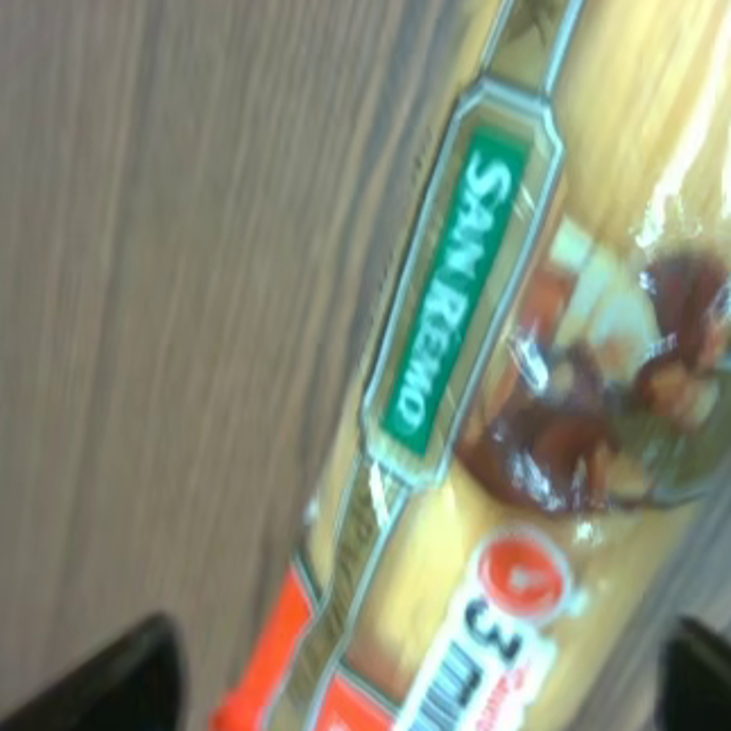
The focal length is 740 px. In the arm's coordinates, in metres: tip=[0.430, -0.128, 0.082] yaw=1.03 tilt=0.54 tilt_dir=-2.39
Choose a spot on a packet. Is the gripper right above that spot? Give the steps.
Packet: at (680, 121)
Where the gripper would land: (562, 500)
Offset right in the picture ≈ 0.015 m
Offset up in the picture ≈ 0.068 m
Picture right, in the arm's axes = (cos(yaw), sin(yaw)) = (cos(1.03), sin(1.03)) = (0.515, 0.857)
Picture up, in the arm's axes = (-sin(yaw), cos(yaw)) = (-0.857, 0.515)
Move = offset right × picture right + offset up × picture up = 0.015 × (0.515, 0.857) + 0.068 × (-0.857, 0.515) = (-0.051, 0.048) m
Target = tip + move = (0.430, -0.128) + (-0.051, 0.048) = (0.379, -0.080) m
Distance to move = √((-0.051)² + 0.048²) = 0.070 m
Lined up (within 0.02 m)? 0.070 ≥ 0.02, so no
